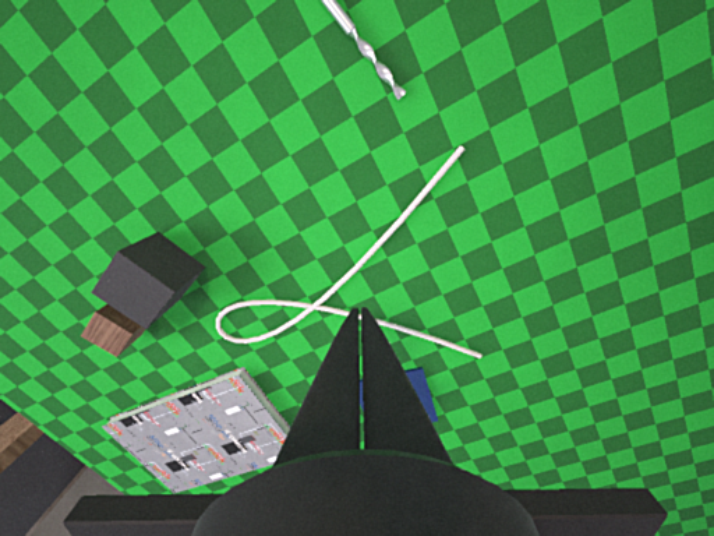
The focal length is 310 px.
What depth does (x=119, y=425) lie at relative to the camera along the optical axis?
34.7 cm

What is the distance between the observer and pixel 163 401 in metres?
0.338

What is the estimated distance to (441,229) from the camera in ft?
0.829

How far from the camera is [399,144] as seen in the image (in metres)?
0.228

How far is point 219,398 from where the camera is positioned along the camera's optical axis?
0.323 m

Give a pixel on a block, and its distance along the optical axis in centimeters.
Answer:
(147, 278), 23.0 centimeters

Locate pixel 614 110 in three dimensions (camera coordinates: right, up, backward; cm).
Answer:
(17.6, 10.7, -21.3)

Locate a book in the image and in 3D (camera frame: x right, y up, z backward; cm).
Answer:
(204, 432), at (-16.9, -18.1, -34.5)

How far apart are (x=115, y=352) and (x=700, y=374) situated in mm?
544

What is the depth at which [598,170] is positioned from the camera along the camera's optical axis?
229 millimetres

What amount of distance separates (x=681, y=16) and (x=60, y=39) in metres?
0.400

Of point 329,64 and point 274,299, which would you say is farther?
point 274,299

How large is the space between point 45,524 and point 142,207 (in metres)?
1.638

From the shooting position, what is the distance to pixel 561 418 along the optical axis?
0.329m

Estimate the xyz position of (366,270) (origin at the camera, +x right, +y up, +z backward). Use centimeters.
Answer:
(0.8, -0.2, -27.0)

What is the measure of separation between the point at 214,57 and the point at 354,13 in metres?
0.098

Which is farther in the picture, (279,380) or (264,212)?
(279,380)

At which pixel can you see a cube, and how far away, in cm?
(112, 330), 26.8 cm

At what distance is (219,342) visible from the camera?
1.017 feet

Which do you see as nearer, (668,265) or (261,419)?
(668,265)
